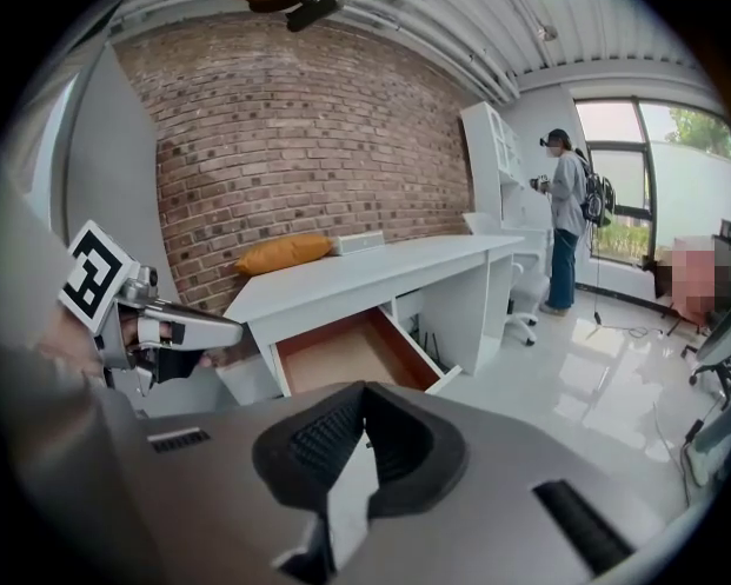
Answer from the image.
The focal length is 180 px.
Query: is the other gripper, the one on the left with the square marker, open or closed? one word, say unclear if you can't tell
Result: Unclear
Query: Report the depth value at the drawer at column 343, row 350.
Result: Roughly 49.3 centimetres.
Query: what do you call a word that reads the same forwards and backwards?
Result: It's called a palindrome.
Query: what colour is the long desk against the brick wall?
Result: The desk is white.
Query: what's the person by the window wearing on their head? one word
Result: Cap
